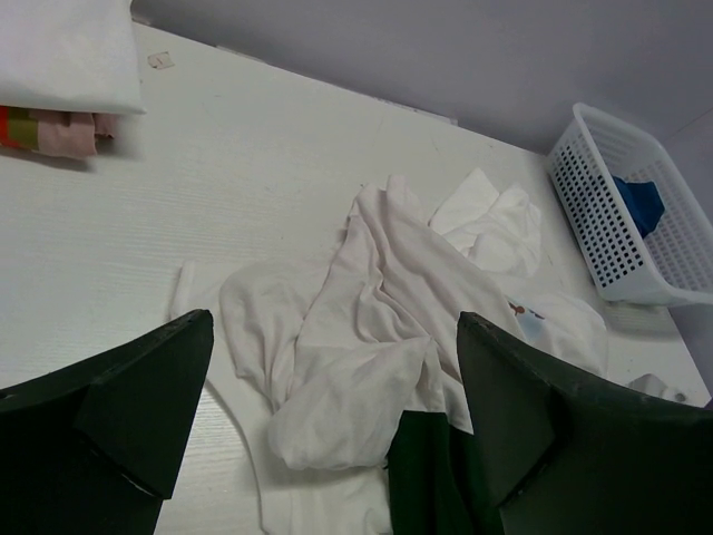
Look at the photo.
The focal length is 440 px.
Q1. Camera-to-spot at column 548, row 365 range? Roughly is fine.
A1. 0.09 m

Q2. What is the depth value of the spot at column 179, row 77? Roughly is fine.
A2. 0.48 m

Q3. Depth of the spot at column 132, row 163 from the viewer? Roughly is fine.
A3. 0.40 m

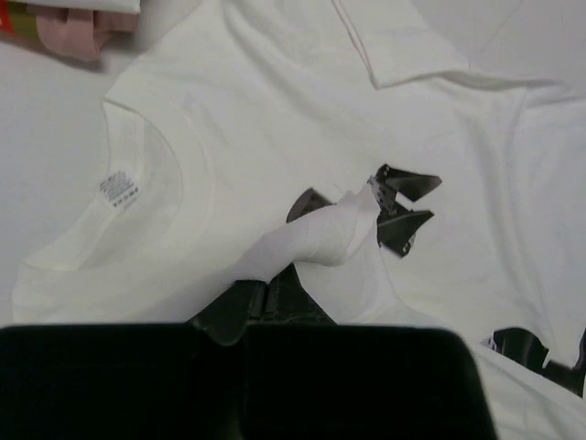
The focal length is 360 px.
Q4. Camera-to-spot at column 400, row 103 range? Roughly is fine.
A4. 0.31 m

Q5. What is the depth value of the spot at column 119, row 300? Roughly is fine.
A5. 0.28 m

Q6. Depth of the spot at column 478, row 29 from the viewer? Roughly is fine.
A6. 0.32 m

